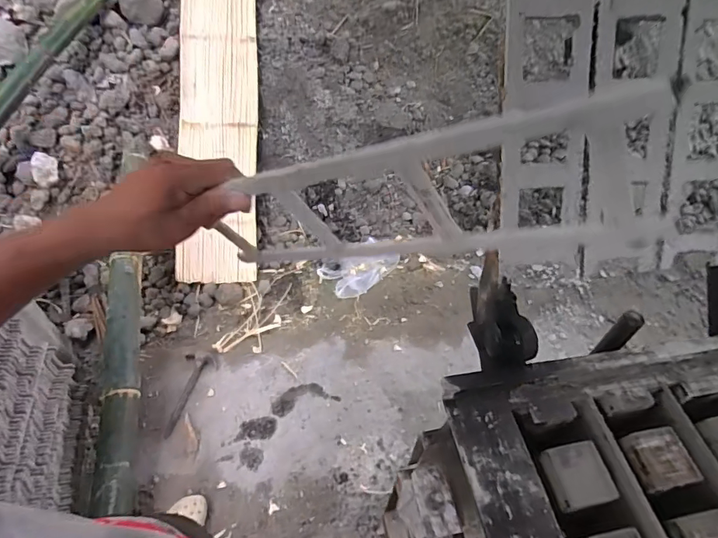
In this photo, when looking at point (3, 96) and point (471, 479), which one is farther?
point (3, 96)

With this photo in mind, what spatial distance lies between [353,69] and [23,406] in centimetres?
177.0

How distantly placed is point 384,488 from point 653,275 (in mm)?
1431

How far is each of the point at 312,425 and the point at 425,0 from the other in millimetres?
2008

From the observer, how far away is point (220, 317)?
1.666m

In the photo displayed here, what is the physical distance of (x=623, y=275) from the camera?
1.889m

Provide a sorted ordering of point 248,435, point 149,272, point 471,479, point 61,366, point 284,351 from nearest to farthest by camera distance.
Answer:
point 471,479, point 61,366, point 248,435, point 284,351, point 149,272

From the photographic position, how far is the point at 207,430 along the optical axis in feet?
4.477

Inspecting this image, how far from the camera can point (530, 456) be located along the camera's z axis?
59.5 centimetres

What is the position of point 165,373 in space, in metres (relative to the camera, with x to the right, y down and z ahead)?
(-0.627, 0.340, 1.448)

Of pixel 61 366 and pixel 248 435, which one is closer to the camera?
pixel 61 366

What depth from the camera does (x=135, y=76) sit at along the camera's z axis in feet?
5.941

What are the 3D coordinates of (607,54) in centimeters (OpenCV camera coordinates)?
(33.0, -28.6, 59.5)

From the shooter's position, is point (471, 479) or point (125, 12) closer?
point (471, 479)

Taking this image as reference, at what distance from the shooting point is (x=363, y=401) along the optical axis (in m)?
1.459

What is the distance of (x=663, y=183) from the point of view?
0.640 m

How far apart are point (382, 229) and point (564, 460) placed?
1.490 metres

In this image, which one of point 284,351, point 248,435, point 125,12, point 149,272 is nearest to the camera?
point 248,435

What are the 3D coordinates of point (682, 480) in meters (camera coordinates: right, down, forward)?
(0.424, 0.277, 0.585)

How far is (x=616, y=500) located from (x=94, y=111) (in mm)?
2016

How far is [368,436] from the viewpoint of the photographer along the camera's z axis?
1386 millimetres

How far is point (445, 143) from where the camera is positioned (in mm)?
251

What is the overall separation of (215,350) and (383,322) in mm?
604
